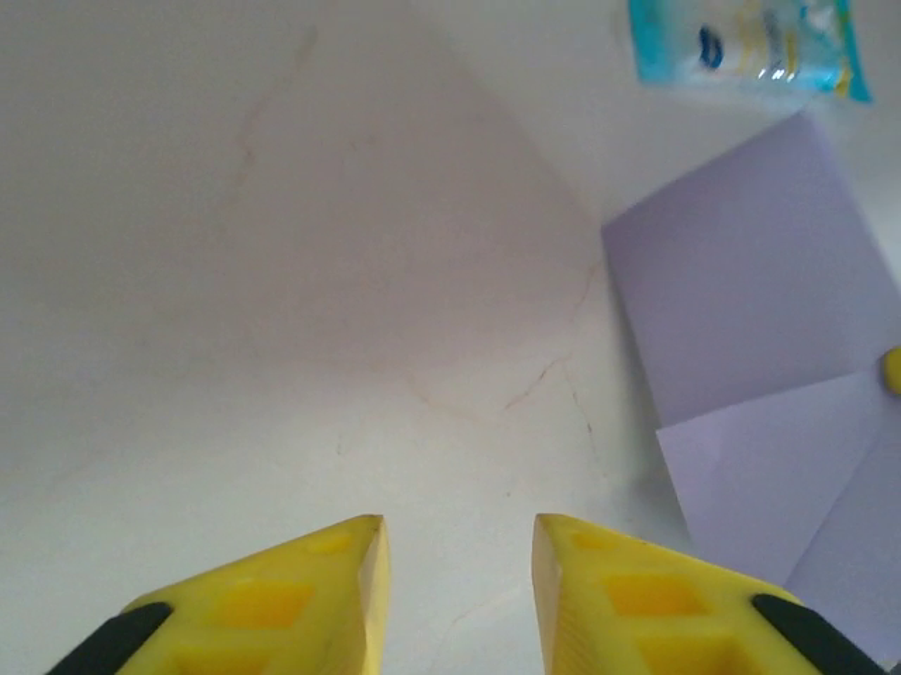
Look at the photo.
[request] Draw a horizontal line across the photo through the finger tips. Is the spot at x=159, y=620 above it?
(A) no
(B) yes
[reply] A
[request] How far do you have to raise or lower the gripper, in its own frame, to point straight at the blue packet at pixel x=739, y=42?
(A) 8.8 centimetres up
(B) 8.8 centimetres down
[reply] A
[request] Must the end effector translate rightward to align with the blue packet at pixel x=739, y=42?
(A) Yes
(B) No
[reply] A
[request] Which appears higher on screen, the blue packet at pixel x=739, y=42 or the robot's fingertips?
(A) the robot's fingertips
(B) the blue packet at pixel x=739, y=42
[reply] B
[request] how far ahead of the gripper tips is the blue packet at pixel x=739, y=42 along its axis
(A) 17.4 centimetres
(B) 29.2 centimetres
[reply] B
